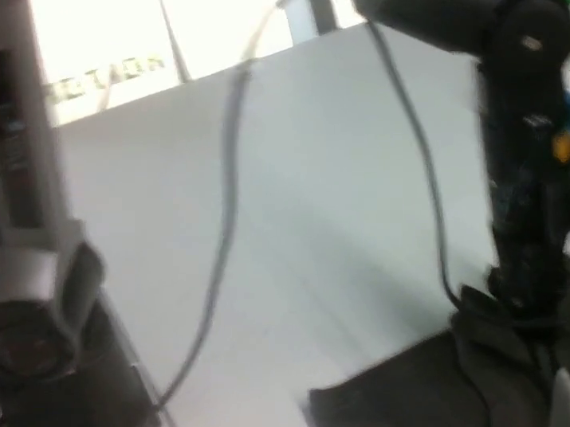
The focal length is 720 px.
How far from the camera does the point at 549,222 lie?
42.8 centimetres

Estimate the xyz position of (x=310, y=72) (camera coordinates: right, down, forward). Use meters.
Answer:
(0.032, -0.174, 0.898)

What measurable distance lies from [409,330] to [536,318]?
10.1 centimetres

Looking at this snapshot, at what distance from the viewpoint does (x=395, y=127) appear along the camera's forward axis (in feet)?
2.527

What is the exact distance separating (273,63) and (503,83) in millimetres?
582

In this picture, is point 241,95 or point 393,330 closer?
point 393,330

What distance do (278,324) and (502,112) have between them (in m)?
0.271

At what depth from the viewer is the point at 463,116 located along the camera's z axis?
2.486 ft

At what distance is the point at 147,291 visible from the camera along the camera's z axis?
650 millimetres

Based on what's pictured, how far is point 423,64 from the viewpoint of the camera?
86.1 centimetres

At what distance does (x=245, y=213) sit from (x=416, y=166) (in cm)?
17.4

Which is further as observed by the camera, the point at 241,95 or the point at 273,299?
the point at 241,95

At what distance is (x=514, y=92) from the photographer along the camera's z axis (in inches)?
15.10

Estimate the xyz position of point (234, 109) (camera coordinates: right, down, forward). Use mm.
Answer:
(-58, -122, 862)

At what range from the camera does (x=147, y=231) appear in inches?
28.15

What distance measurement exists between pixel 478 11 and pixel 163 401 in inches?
14.14

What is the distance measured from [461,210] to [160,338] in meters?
0.283

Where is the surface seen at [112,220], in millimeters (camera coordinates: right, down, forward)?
(-171, 7, 743)

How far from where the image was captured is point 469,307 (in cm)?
54.4

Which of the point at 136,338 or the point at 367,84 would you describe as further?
the point at 367,84

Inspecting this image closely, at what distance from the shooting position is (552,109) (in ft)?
1.272
